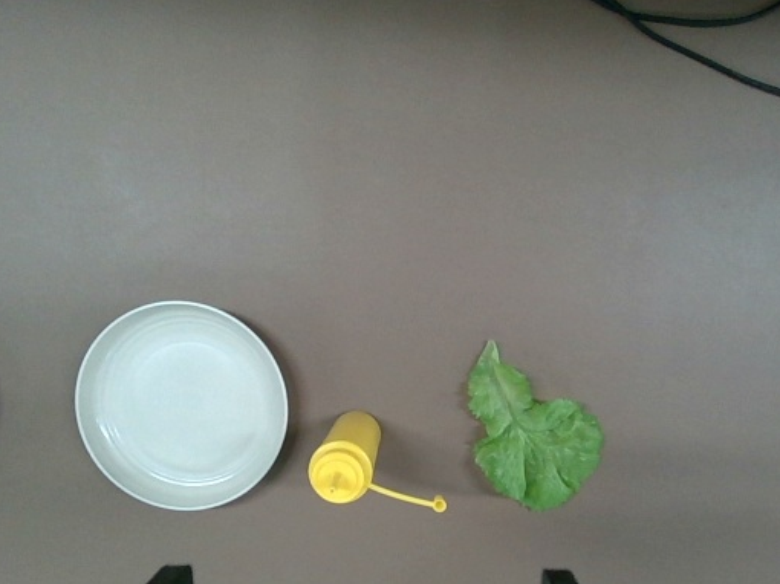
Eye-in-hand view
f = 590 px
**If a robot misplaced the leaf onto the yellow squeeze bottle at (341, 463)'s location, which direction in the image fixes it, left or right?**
Right.

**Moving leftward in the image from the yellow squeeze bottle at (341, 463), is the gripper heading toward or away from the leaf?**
Away from.

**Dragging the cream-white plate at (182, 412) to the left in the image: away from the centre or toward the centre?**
Away from the centre.

